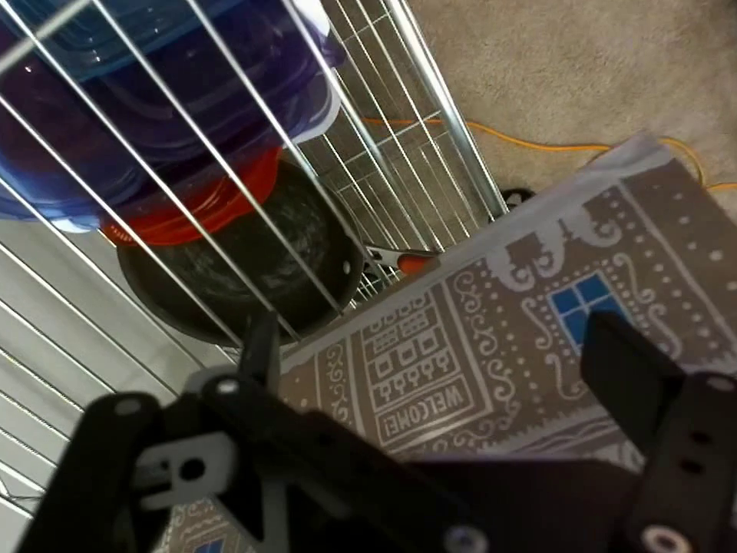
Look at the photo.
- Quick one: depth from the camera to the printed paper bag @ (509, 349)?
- 231 millimeters
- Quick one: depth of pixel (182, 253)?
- 644 millimeters
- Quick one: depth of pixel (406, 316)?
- 273 millimeters
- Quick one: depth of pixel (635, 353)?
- 140 millimeters
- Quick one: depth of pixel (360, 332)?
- 288 millimeters
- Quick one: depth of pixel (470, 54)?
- 1237 millimeters
